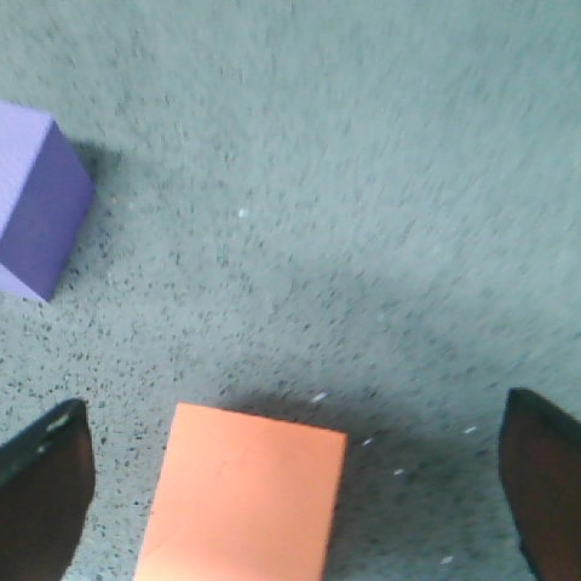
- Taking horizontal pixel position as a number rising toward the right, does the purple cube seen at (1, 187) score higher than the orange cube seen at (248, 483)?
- no
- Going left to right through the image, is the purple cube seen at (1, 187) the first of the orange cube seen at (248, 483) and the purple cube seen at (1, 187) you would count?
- yes
